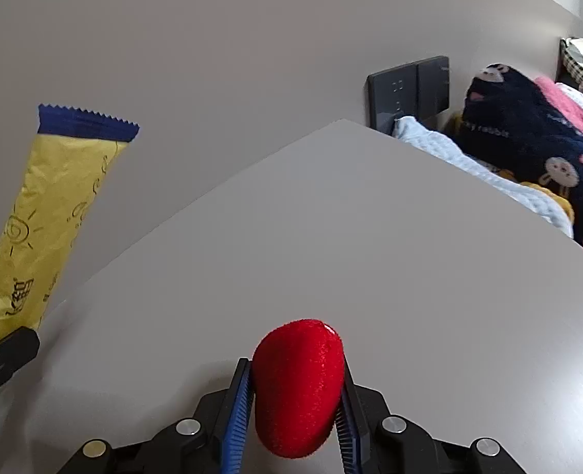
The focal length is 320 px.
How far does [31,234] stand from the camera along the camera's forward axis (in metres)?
0.078

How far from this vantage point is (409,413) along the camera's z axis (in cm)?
11.9

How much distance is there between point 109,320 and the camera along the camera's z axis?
186 millimetres

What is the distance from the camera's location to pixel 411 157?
9.82 inches

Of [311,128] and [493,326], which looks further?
[311,128]

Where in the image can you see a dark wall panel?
(409, 90)

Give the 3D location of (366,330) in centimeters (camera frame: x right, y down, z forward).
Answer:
(3.8, 4.7, 15.2)

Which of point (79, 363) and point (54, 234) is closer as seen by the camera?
point (54, 234)

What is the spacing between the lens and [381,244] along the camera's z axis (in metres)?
0.190

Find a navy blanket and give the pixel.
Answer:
(564,157)

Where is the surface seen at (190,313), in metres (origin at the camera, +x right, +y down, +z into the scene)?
(-0.061, 0.045, 0.178)

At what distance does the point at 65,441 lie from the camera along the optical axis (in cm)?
12.6

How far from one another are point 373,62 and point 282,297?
273mm

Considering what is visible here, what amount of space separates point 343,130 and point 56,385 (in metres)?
0.326

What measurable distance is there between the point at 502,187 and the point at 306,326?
28.5cm

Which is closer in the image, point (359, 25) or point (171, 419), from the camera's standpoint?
point (171, 419)

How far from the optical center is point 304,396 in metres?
0.082

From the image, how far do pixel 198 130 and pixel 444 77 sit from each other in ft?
1.150

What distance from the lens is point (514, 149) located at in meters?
0.309
